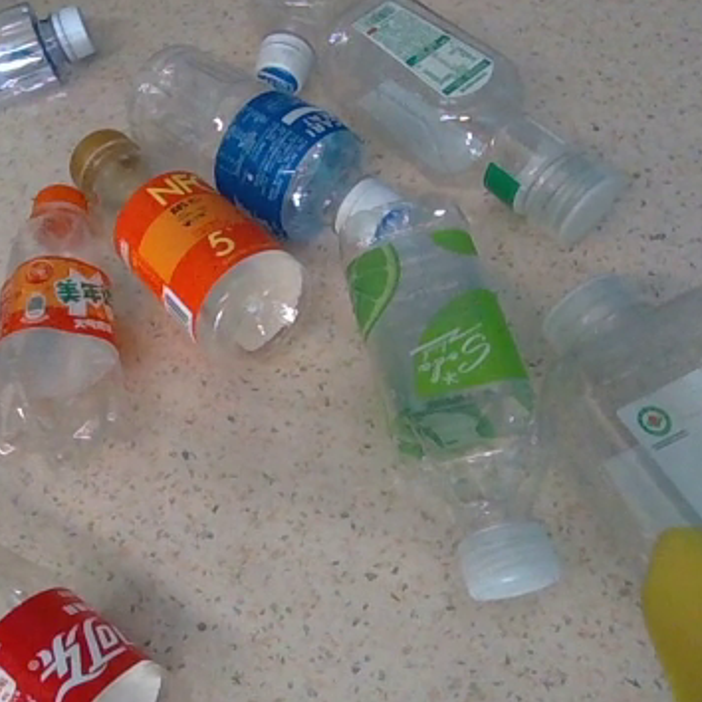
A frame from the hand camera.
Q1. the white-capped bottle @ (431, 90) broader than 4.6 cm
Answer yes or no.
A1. Yes

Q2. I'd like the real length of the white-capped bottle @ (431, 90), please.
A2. 16.3 cm

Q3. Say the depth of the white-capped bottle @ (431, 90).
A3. 36.7 cm

